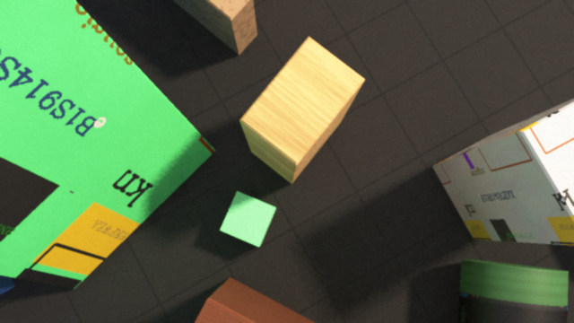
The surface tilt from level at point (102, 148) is 72 deg.
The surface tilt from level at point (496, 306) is 40 deg.
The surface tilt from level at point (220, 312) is 0 deg.
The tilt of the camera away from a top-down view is 8 deg.
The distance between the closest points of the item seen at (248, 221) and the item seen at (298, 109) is 16mm.
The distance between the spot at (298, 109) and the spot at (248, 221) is 76mm.
